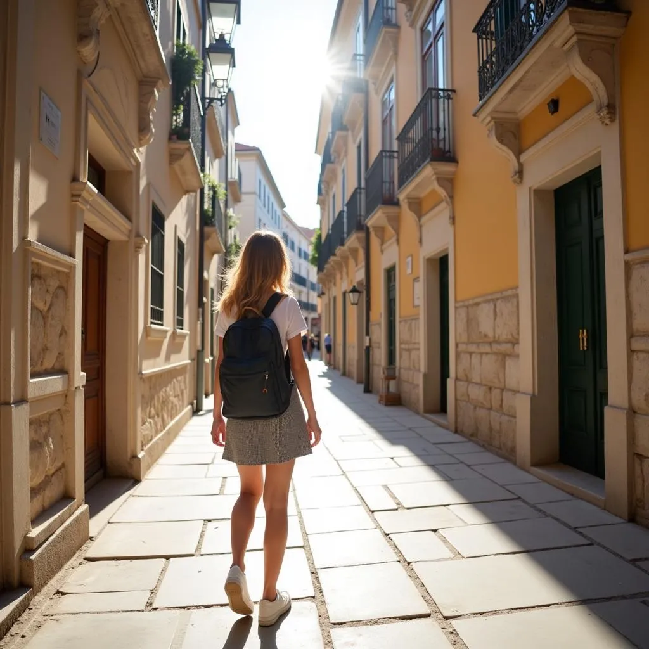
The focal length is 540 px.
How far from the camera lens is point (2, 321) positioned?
2.44 m

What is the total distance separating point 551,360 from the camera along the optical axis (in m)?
5.14

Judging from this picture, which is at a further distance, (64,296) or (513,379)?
(513,379)

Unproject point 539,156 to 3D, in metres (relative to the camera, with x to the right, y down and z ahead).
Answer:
(2.05, -1.60, 5.10)

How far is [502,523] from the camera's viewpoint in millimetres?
3674

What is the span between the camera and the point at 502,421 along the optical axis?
5.81 metres

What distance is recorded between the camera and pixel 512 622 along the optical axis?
7.86 feet

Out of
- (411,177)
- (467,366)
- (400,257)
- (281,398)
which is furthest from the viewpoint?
(400,257)

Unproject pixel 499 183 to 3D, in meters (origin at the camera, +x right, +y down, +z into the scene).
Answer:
(1.97, -1.59, 6.05)

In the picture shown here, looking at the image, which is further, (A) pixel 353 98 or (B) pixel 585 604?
(A) pixel 353 98

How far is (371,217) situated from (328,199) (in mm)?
12345

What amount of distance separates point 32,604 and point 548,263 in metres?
4.81

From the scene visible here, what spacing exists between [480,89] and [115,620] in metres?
5.93

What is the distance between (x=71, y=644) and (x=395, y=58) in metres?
11.1

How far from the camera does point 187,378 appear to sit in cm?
853

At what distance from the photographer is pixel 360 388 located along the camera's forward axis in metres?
13.6

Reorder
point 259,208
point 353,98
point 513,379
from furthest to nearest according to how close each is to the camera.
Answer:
point 259,208 → point 353,98 → point 513,379

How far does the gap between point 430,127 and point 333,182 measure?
1435 cm

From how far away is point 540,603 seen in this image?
2549mm

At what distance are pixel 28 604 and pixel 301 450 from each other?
1.49 metres

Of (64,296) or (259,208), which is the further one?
(259,208)

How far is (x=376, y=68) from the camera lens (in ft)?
38.5

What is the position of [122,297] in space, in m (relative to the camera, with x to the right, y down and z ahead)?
(-1.82, -0.24, 4.82)
